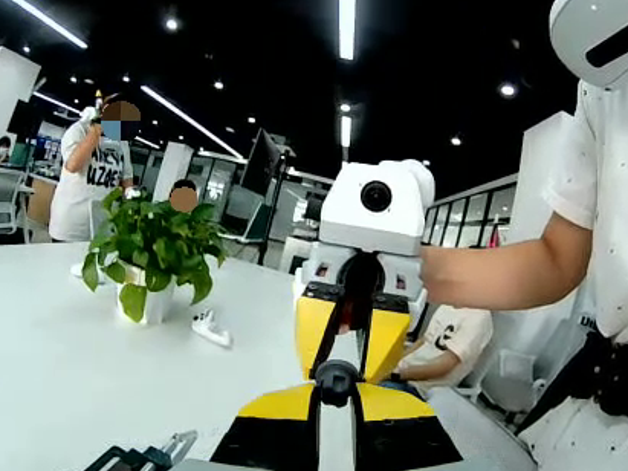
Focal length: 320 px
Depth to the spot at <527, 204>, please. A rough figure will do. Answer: Approx. 2.3 m.
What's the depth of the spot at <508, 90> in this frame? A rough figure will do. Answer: Approx. 2.6 m.
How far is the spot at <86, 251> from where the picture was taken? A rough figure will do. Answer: Approx. 1.0 m.
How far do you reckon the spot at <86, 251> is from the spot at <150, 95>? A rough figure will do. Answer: Approx. 4.6 m.
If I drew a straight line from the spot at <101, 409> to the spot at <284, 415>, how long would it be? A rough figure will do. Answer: Approx. 0.4 m.
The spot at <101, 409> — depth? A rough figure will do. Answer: Approx. 0.3 m.
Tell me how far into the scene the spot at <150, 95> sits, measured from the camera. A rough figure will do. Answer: Approx. 4.5 m.
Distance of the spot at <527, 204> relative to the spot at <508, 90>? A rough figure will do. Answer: Approx. 1.2 m.
